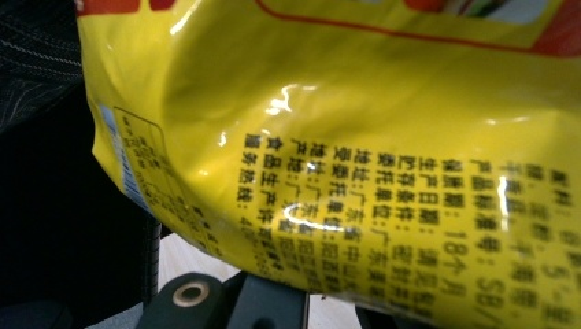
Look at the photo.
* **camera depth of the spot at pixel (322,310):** 22.8 cm.
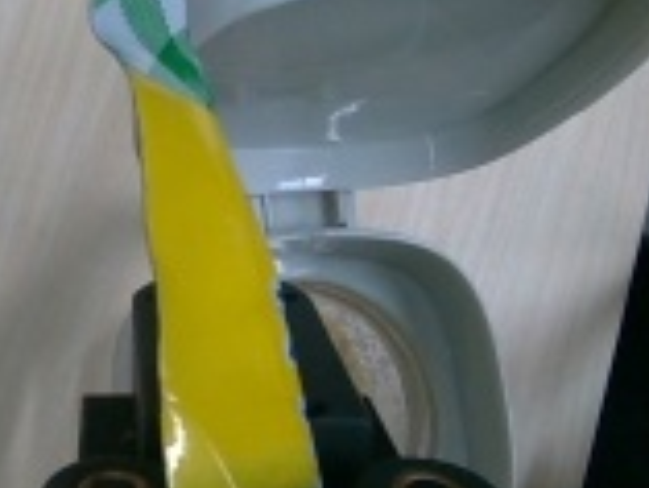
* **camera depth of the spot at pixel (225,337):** 7.9 cm.
